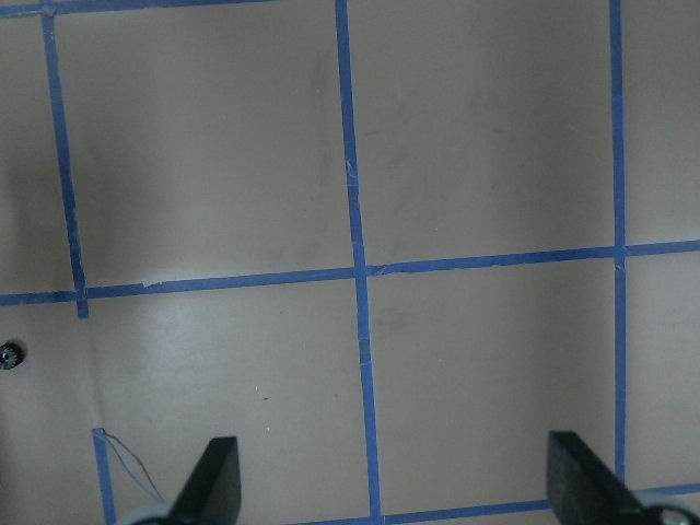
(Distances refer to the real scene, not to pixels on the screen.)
point column 410, row 321 ↔ point column 456, row 170 distance ... 0.141 m
sensor-to-point column 462, row 36 distance ... 0.436 m
distance from camera to point column 410, row 321 ... 0.463 m
